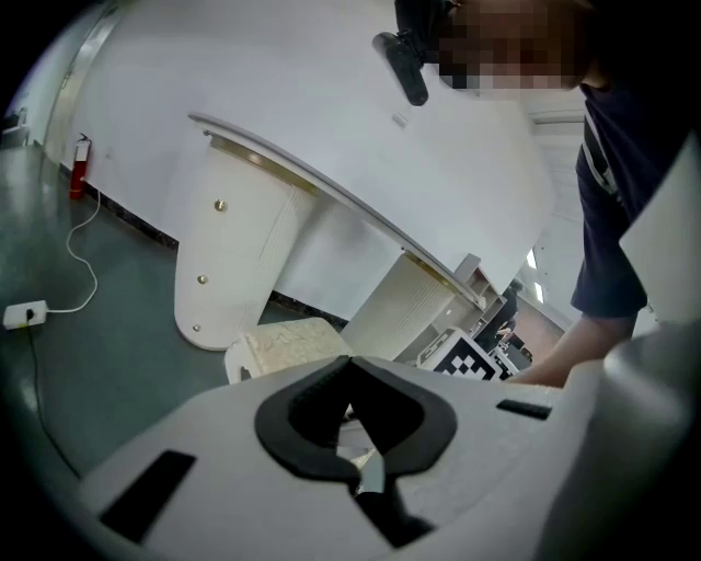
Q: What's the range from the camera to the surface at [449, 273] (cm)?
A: 45.3
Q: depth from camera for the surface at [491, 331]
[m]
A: 2.121
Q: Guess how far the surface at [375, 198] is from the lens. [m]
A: 0.859
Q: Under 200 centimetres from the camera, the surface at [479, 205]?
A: yes
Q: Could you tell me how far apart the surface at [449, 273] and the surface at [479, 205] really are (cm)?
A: 96.8
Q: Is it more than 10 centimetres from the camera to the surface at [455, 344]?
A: yes
